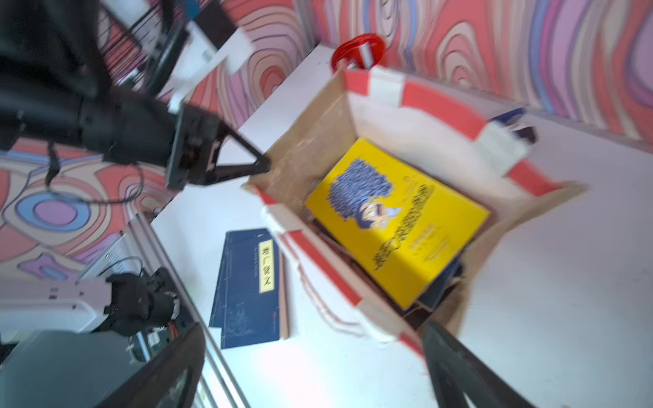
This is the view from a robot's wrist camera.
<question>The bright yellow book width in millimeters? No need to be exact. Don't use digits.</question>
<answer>One hundred forty-seven millimetres</answer>
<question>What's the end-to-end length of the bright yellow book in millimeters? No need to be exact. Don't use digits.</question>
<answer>Two hundred seven millimetres</answer>
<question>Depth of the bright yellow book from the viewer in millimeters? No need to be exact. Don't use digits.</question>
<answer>Three hundred thirteen millimetres</answer>
